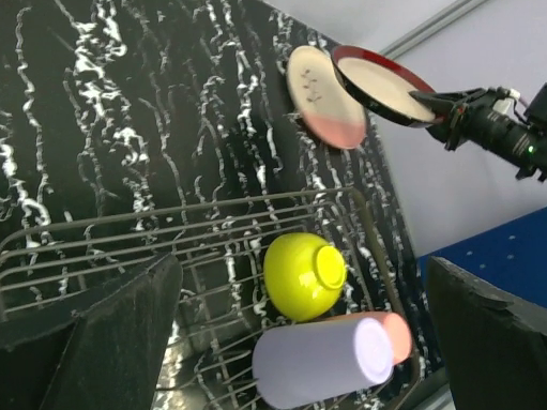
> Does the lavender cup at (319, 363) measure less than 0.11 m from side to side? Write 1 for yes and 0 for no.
1
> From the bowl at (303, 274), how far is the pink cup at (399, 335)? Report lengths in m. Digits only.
0.128
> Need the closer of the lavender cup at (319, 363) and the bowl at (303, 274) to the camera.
lavender cup
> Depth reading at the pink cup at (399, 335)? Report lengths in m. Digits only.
0.467
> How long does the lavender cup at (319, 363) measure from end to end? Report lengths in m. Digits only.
0.147
